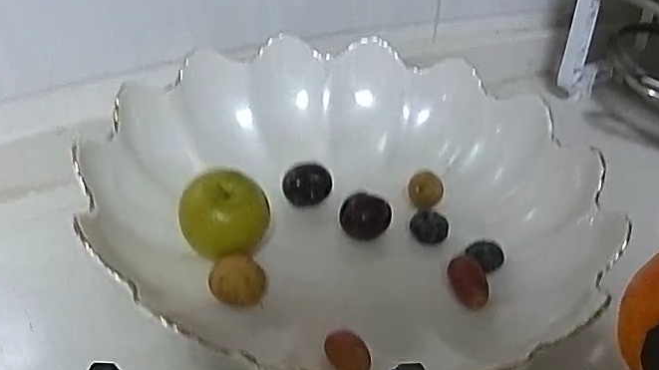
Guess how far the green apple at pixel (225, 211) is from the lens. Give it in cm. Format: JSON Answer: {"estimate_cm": 30.7}
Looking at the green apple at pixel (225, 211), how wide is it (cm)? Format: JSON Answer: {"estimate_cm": 4.7}
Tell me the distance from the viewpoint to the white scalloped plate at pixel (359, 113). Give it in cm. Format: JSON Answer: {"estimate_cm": 41.0}
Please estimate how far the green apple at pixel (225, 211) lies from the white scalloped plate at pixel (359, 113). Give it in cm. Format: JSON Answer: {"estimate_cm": 15.0}
